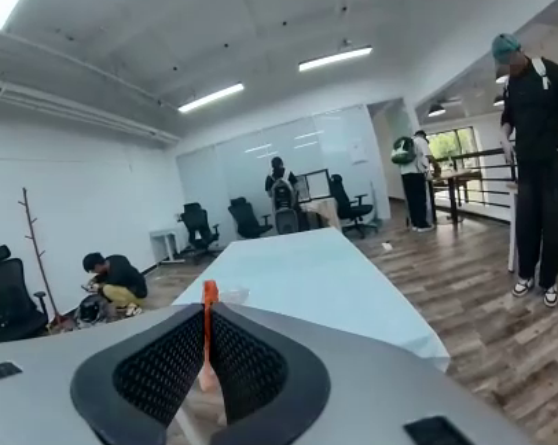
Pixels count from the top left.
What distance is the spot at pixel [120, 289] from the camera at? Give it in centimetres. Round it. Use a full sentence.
The spot at pixel [120, 289] appears at a camera distance of 168 centimetres.
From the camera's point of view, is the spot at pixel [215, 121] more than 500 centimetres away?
No
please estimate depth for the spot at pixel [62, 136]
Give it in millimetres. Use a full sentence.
The camera is separated from the spot at pixel [62, 136] by 1616 millimetres.
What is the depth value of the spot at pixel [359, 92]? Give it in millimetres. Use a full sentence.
Relative to the camera, the spot at pixel [359, 92] sits at a depth of 3785 millimetres.
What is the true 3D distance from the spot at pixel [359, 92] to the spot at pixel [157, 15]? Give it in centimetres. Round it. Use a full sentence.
The estimated distance from the spot at pixel [157, 15] to the spot at pixel [359, 92] is 380 centimetres.
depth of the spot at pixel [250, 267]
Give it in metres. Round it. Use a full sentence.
In this image, the depth of the spot at pixel [250, 267] is roughly 1.06 metres.
